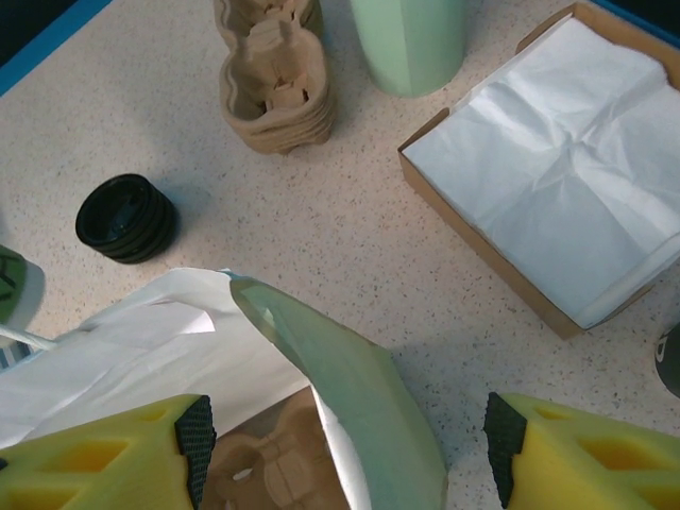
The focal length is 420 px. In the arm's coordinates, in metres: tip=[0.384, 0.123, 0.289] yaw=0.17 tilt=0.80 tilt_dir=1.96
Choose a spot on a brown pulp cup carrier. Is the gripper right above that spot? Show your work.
Brown pulp cup carrier: pixel (284, 470)
Going straight down, the gripper lands at: (420, 400)
Error right in the picture: about -0.107 m
Error up in the picture: about -0.053 m
Picture right, in the arm's axes = (cos(yaw), sin(yaw)) = (cos(0.17), sin(0.17)) = (0.986, 0.169)
Picture up, in the arm's axes = (-sin(yaw), cos(yaw)) = (-0.169, 0.986)
Move = error right * picture right + error up * picture up = -0.107 * (0.986, 0.169) + (-0.053) * (-0.169, 0.986) = (-0.097, -0.070) m
Goal = tip + move = (0.384, 0.123) + (-0.097, -0.070) = (0.287, 0.053) m
Distance to move = sqrt((-0.097)^2 + (-0.070)^2) = 0.120 m
Lined up (within 0.02 m)? 0.120 >= 0.02, so no
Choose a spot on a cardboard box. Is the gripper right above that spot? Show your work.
Cardboard box: pixel (617, 31)
Going straight down, the gripper lands at: (420, 400)
Error right in the picture: about 0.187 m
Error up in the picture: about 0.294 m
Picture right, in the arm's axes = (cos(yaw), sin(yaw)) = (cos(0.17), sin(0.17)) = (0.986, 0.169)
Picture up, in the arm's axes = (-sin(yaw), cos(yaw)) = (-0.169, 0.986)
Move = error right * picture right + error up * picture up = 0.187 * (0.986, 0.169) + 0.294 * (-0.169, 0.986) = (0.135, 0.321) m
Goal = tip + move = (0.384, 0.123) + (0.135, 0.321) = (0.519, 0.444) m
Distance to move = sqrt(0.135^2 + 0.321^2) = 0.348 m
Lined up (within 0.02 m)? 0.348 >= 0.02, so no
